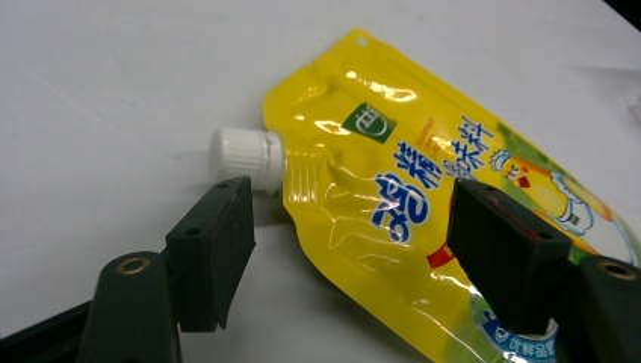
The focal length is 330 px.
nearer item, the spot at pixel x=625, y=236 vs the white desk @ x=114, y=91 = white desk @ x=114, y=91
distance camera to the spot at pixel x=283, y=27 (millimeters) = 195
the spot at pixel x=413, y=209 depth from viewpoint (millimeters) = 121
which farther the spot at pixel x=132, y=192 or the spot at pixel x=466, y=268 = spot at pixel x=132, y=192
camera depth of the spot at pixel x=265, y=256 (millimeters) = 118
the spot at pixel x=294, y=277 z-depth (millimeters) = 117
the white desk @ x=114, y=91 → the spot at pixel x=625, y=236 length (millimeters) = 245
